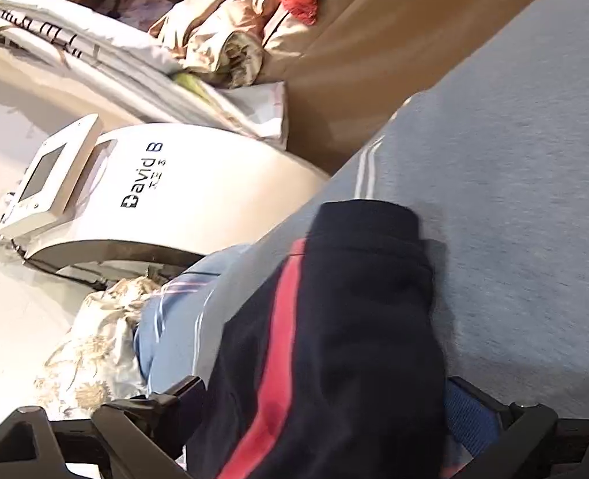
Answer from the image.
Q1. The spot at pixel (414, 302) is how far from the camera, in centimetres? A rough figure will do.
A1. Approx. 16 cm.

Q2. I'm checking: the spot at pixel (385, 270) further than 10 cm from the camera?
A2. Yes.

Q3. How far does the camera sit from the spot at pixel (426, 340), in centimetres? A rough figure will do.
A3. Approx. 15 cm.

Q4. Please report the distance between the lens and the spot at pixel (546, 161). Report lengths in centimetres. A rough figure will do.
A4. Approx. 14 cm.

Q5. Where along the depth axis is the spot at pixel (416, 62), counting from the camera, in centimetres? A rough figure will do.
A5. Approx. 84 cm.

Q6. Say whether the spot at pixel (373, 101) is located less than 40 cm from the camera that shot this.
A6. No.

